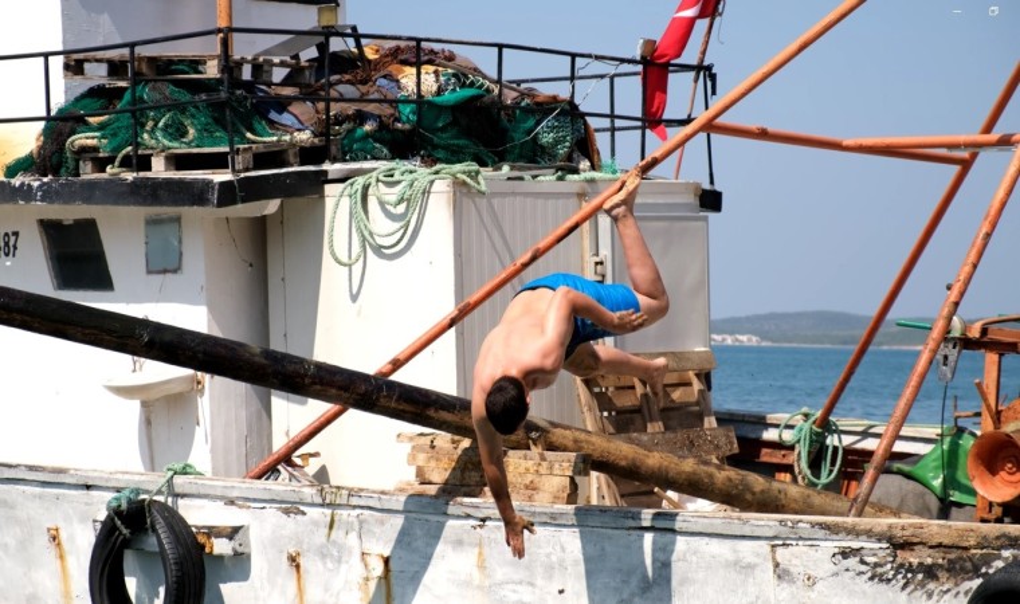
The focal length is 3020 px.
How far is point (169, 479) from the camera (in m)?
17.500
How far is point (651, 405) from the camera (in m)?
20.266
